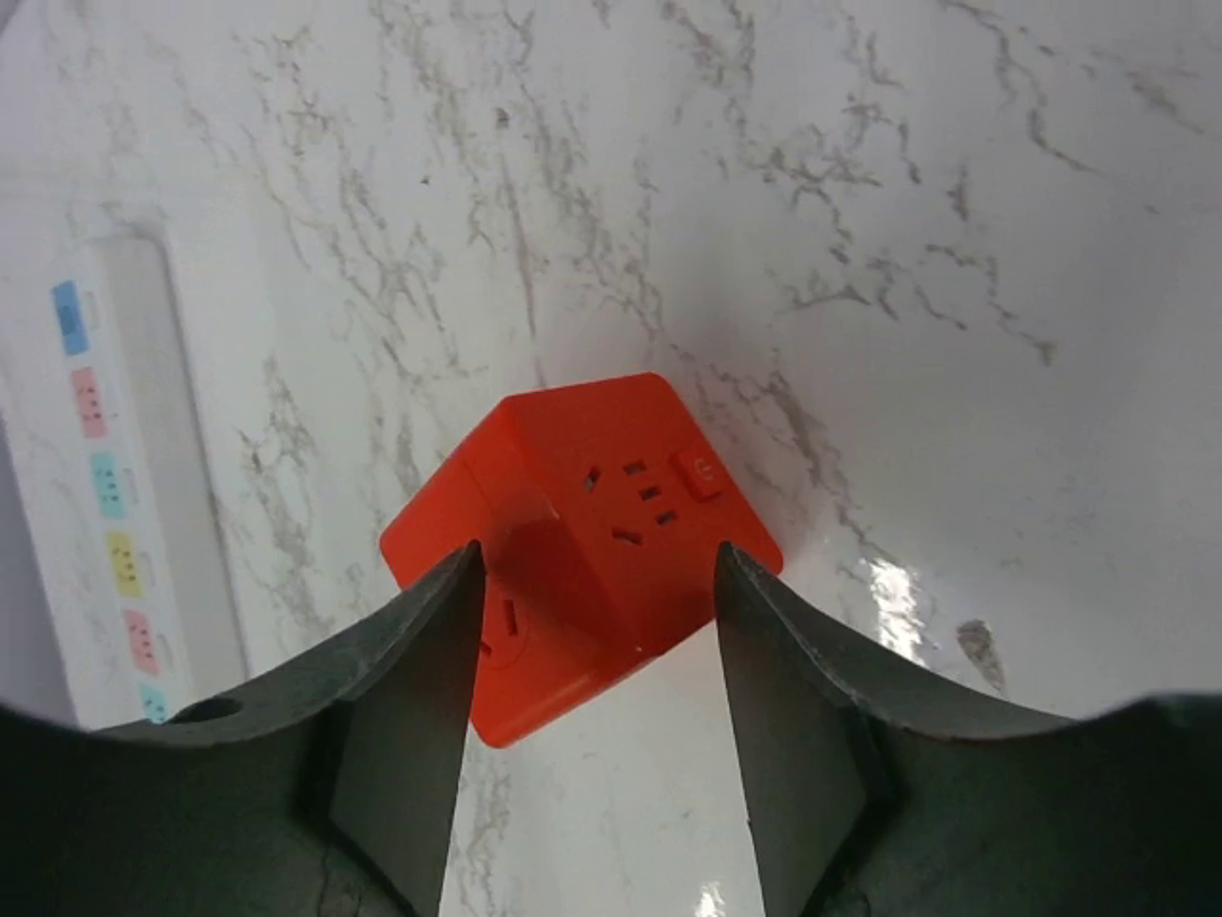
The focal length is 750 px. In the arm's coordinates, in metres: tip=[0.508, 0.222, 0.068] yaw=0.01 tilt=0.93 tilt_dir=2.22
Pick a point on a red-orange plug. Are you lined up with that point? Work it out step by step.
Red-orange plug: at (600, 505)
Spot straight below the gripper: (597, 564)
Error right in the image ≈ 0.000 m
Error up in the image ≈ 0.012 m
Image right, in the arm's axes = (cos(yaw), sin(yaw)) = (cos(0.01), sin(0.01)) = (1.000, 0.010)
Image up, in the arm's axes = (-sin(yaw), cos(yaw)) = (-0.010, 1.000)
Move = error right × image right + error up × image up = 0.000 × (1.000, 0.010) + 0.012 × (-0.010, 1.000) = (0.000, 0.012) m
New position = tip + move = (0.508, 0.222) + (0.000, 0.012) = (0.508, 0.234) m
Length of the move = √(0.000² + 0.012²) = 0.012 m
Lined up (within 0.02 m)? 0.012 < 0.02, so yes
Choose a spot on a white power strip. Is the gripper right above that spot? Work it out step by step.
White power strip: at (155, 533)
Spot straight below the gripper: (597, 564)
Error right in the image ≈ -0.295 m
Error up in the image ≈ -0.049 m, after correcting for the viewing angle (in raw pixels, the point is above the landing spot)
Image right, in the arm's axes = (cos(yaw), sin(yaw)) = (cos(0.01), sin(0.01)) = (1.000, 0.010)
Image up, in the arm's axes = (-sin(yaw), cos(yaw)) = (-0.010, 1.000)
Move = error right × image right + error up × image up = -0.295 × (1.000, 0.010) + (-0.049) × (-0.010, 1.000) = (-0.295, -0.052) m
New position = tip + move = (0.508, 0.222) + (-0.295, -0.052) = (0.213, 0.170) m
Length of the move = √((-0.295)² + (-0.052)²) = 0.300 m
Lined up (within 0.02 m)? 0.300 ≥ 0.02, so no
